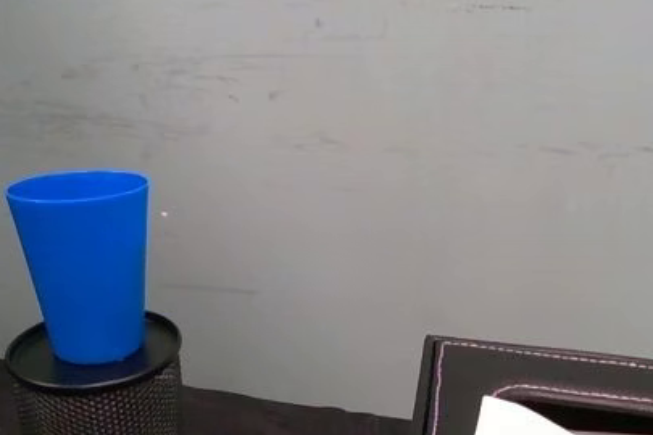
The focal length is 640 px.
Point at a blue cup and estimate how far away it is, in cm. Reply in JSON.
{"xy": [79, 223], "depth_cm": 26.8}
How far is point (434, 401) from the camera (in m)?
0.29
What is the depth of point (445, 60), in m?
0.62
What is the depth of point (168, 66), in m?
0.68
